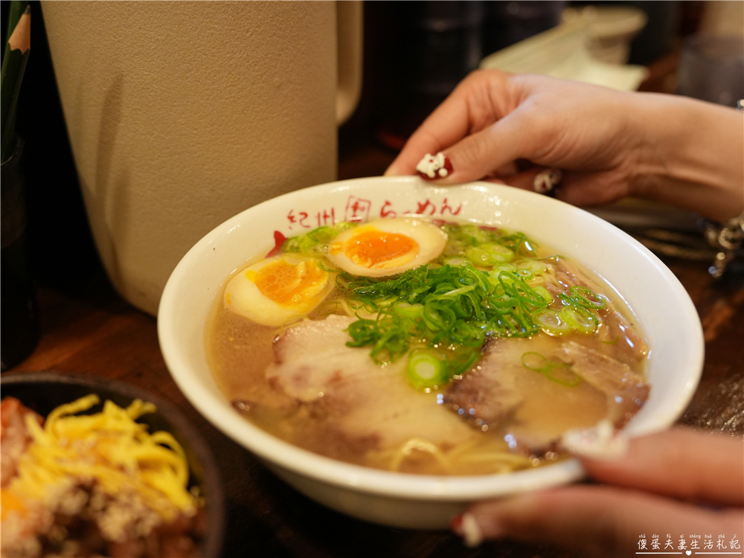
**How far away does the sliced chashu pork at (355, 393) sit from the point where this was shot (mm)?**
About 295 millimetres from the camera.

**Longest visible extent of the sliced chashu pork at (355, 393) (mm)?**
My estimate is 78 millimetres.

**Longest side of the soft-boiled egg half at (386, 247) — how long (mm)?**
It comes to about 58 millimetres.

